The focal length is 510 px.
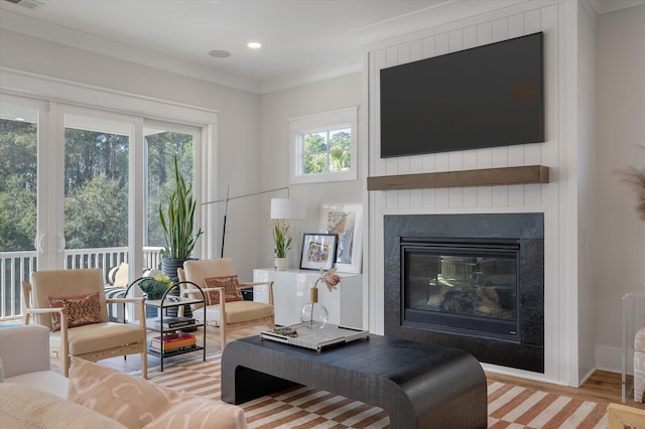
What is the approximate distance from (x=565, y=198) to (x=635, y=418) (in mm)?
1988

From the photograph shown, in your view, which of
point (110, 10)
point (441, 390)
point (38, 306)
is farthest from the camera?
point (110, 10)

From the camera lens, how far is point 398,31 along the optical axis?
14.5 feet

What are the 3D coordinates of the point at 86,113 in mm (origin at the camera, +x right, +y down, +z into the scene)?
(-2224, -953, 4770)

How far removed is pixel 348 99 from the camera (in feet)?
18.1

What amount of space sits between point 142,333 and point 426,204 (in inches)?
95.7

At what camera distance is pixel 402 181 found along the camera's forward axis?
420 cm

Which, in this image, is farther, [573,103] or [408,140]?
[408,140]

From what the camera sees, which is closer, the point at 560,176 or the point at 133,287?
the point at 560,176

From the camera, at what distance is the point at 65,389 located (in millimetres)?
2219

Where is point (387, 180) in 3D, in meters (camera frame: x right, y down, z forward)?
(0.55, -0.29, 4.32)

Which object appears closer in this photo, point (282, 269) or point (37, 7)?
point (37, 7)

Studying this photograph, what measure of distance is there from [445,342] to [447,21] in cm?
261

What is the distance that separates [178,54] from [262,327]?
2.99 meters

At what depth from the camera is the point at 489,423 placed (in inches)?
113

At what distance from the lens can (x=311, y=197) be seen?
5.84 m

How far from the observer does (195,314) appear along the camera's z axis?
4387 millimetres

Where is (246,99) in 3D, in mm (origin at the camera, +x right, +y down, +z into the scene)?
(-936, -1420, 6238)

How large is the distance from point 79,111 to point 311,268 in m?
2.80

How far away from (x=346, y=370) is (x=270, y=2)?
290 cm

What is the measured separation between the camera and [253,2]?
4012 millimetres

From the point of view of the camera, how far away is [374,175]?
464 cm

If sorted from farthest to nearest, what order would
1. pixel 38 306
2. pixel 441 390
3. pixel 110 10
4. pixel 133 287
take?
pixel 133 287
pixel 110 10
pixel 38 306
pixel 441 390
